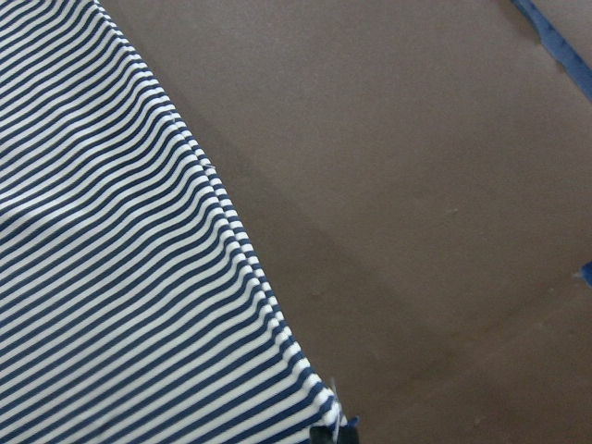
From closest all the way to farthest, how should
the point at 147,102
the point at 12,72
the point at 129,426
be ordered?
the point at 129,426 → the point at 147,102 → the point at 12,72

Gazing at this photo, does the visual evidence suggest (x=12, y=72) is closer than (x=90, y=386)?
No

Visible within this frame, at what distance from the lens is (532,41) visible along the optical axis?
214 mm

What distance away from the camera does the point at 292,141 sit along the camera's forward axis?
8.61 inches

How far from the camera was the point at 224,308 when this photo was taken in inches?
7.36

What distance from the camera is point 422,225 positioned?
20.5 cm

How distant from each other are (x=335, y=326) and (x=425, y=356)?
43mm

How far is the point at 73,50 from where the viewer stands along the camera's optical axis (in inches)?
9.22

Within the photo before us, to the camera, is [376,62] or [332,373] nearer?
[332,373]

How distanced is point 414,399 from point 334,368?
0.038 m

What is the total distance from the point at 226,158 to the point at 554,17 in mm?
181

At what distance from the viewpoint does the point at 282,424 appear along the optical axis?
0.169 meters

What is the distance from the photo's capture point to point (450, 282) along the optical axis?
19.9 cm

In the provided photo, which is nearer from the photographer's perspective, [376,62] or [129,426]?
[129,426]

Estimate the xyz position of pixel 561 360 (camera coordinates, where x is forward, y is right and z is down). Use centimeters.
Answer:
(18.9, 11.7, 6.2)

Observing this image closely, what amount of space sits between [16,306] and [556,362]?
253mm

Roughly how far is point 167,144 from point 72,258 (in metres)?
0.073

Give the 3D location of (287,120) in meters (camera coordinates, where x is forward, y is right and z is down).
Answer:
(0.221, -0.005, -0.052)

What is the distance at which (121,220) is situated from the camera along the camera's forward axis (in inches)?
8.21

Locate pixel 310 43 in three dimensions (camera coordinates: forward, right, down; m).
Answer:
(0.227, 0.007, -0.094)

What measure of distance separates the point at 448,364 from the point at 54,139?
0.227 metres

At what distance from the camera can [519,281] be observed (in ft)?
0.644

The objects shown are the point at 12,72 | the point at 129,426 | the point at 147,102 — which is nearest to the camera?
the point at 129,426
